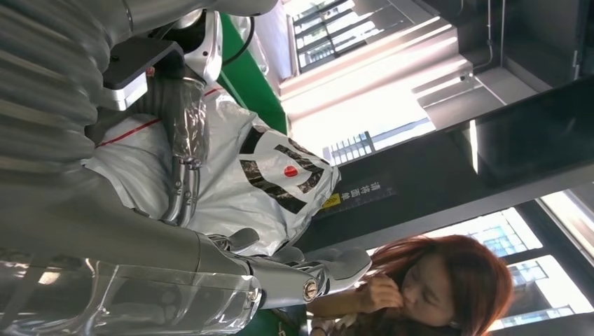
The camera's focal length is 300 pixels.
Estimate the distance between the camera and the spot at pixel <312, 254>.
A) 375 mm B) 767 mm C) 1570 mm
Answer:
A
